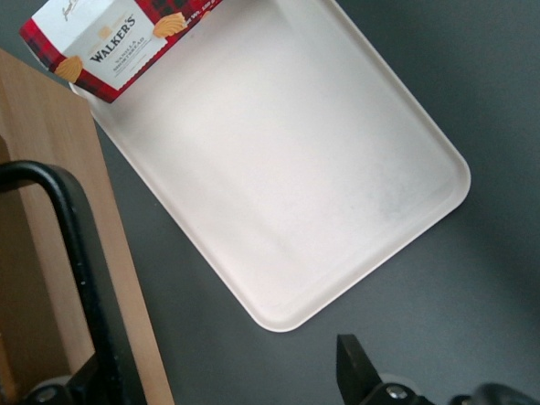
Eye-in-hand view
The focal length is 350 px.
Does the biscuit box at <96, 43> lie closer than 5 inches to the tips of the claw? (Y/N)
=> N
